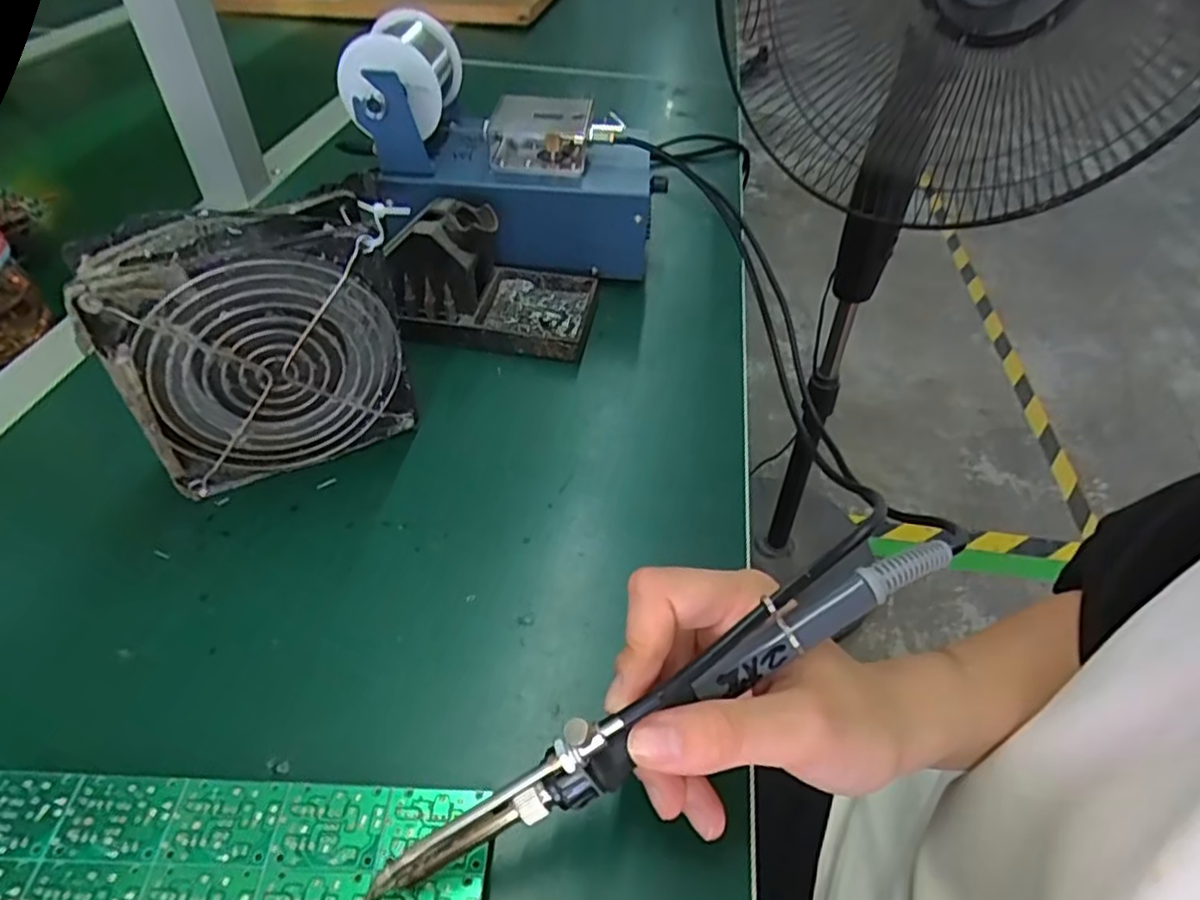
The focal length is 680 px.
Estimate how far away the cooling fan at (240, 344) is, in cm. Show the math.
Opposite edges: (66, 311), (382, 214)
Real size ≈ 15.7 cm
Size in pixels = √((382 − 66)² + (311 − 214)²) = 331 px
Depth = focal length × real size / size in pixels = 680 × 15.7 / 331 = 32.3 cm
